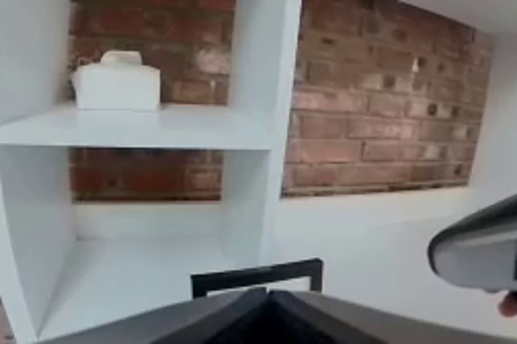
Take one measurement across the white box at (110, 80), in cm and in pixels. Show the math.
Actual size: about 10.7 cm
Endpoints: (72, 80), (161, 80)
Size in the image = 161 - 72 = 89 px
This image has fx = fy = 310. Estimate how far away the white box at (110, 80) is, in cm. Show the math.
Distance = focal length * actual size / size in the image = 310 * 10.7 / 89 = 37.3 cm
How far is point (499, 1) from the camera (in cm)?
45.8
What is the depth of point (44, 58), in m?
0.320
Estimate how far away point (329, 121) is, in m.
0.689
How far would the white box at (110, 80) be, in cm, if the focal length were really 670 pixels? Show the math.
Distance = focal length * actual size / size in the image = 670 * 10.7 / 89 = 80.6 cm
